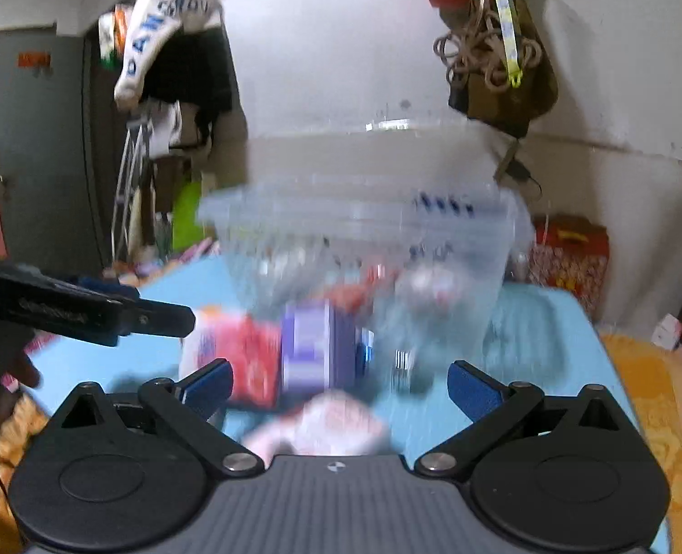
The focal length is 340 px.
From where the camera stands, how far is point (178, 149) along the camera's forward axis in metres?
1.218

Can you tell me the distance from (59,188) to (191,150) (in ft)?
4.555

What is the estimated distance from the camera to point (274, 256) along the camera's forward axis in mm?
269

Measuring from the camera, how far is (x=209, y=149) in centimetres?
123.4

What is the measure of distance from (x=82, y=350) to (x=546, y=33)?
1256 millimetres

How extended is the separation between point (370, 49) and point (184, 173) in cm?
92.2

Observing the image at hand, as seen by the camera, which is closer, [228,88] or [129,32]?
[129,32]

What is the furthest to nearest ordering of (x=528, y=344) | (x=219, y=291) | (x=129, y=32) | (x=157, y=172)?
(x=157, y=172)
(x=129, y=32)
(x=219, y=291)
(x=528, y=344)

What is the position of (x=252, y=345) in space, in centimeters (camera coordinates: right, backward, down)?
(-5.9, -21.5, 4.5)

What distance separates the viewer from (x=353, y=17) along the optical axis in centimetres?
88.3

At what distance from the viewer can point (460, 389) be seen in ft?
0.371

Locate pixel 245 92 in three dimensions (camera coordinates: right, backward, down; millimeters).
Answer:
(-369, -1133, -713)

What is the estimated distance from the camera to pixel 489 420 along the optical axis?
0.070 m

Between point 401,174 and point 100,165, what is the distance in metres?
2.150

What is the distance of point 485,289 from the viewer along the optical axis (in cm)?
21.5

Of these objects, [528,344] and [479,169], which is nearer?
[528,344]

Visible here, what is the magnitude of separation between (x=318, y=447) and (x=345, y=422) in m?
0.021

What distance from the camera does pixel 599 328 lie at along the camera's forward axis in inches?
33.63

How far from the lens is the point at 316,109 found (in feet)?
3.463

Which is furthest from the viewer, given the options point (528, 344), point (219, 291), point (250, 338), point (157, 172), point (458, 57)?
point (157, 172)

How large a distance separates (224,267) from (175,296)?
0.102 meters

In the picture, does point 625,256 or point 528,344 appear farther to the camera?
point 625,256

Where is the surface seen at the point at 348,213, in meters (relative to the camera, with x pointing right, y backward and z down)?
(0.005, -0.215, -0.040)
